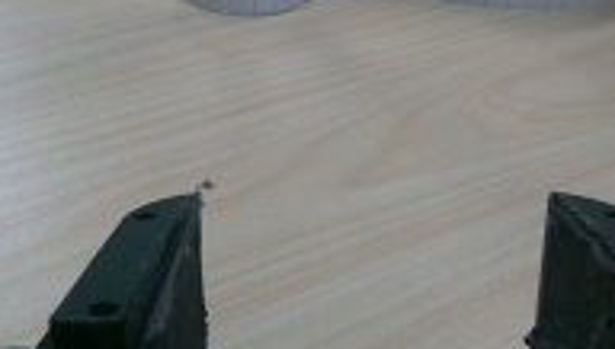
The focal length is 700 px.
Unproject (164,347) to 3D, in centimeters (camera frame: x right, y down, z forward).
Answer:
(-1.6, 1.9, 7.5)

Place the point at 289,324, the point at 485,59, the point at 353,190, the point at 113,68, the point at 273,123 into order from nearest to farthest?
the point at 289,324 < the point at 353,190 < the point at 273,123 < the point at 113,68 < the point at 485,59

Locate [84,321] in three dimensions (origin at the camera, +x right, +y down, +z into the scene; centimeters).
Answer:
(-2.2, 1.4, 6.8)

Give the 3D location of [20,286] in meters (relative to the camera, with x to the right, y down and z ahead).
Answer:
(-0.070, 0.028, 0.170)

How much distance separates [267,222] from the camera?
196 mm

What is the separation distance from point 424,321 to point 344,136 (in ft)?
0.267

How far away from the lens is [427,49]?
0.290 meters

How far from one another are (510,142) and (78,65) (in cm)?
15.8

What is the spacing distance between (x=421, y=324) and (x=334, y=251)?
32 mm

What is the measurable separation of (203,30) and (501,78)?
0.121 m

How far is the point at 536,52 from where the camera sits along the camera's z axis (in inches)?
11.57

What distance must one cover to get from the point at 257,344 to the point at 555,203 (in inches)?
3.41

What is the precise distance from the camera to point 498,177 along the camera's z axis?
0.726ft

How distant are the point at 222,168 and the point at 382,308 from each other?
71 mm

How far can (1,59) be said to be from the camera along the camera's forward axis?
0.844 feet

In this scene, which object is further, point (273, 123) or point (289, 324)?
point (273, 123)

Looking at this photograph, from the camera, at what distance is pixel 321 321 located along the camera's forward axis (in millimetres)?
169

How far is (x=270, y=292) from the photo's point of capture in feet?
0.574

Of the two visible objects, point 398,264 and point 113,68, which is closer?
point 398,264

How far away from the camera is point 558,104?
0.857 ft

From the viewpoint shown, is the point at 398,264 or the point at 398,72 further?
the point at 398,72

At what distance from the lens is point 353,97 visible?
0.254m

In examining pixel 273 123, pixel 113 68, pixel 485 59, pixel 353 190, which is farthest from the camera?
pixel 485 59
